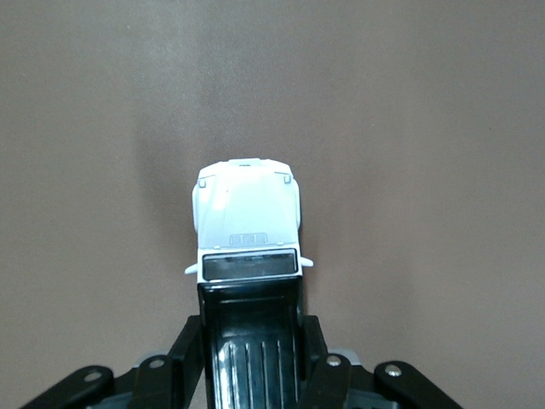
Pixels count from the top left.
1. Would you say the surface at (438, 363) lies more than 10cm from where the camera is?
Yes.
